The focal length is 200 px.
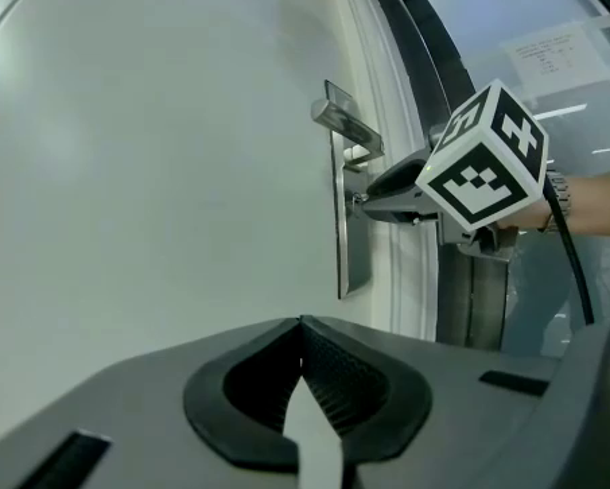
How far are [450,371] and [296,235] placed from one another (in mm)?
187

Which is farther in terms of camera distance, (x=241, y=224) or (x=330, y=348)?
(x=241, y=224)

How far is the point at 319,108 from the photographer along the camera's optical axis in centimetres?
16.2

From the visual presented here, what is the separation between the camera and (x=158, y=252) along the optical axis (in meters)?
0.14

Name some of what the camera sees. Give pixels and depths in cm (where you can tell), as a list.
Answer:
- dark glass panel (477,8)
- lock plate (349,232): 27.6 cm
- cable (577,267)
- white door (133,146): 11.7 cm
- handle (346,125): 18.7 cm

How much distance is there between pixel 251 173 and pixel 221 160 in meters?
0.03

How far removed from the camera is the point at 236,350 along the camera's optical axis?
76 mm

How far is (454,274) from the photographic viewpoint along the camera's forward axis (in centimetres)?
47.9

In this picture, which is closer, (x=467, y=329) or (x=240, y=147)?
(x=240, y=147)

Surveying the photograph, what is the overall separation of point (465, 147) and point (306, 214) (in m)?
0.17

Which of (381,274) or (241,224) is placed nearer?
(241,224)

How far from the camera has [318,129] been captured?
0.817 feet

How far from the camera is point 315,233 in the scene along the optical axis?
0.24m

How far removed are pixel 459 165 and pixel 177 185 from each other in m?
0.21

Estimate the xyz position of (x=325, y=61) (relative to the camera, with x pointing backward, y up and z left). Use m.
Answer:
(-0.263, 0.308, -0.038)

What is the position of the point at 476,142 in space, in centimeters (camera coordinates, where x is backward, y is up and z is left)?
(-8.9, 5.6, -10.0)

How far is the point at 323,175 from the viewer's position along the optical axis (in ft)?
0.84

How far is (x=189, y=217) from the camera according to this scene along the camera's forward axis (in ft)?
0.50
